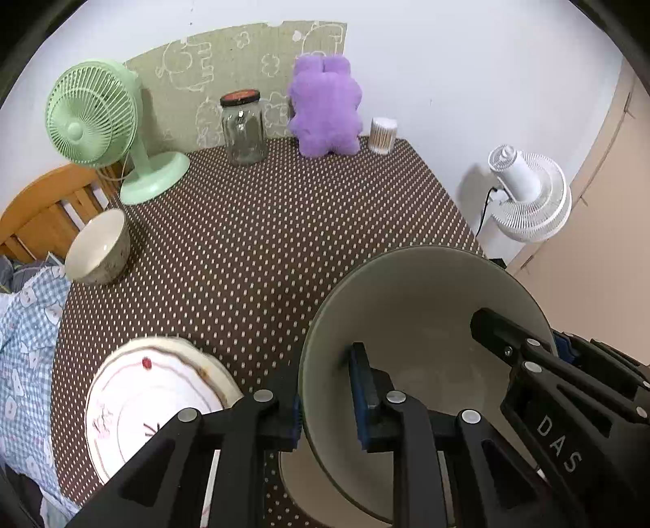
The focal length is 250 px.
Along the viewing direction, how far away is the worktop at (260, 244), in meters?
0.319 m
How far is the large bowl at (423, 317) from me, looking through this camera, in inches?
5.1 in
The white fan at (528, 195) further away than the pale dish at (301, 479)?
yes
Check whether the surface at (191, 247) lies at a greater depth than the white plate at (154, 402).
yes
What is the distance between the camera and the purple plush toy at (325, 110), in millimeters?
368 mm
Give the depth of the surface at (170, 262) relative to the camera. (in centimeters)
29.6 cm
